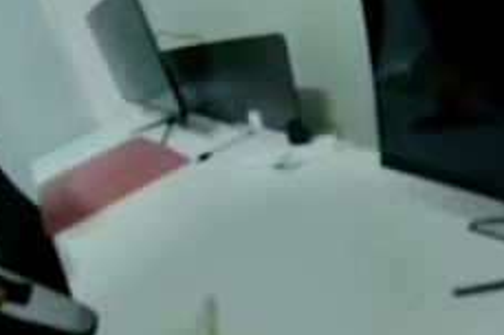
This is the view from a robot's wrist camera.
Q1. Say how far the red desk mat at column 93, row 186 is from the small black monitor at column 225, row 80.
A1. ~46.7 centimeters

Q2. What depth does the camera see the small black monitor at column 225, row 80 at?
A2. ~89.0 centimeters

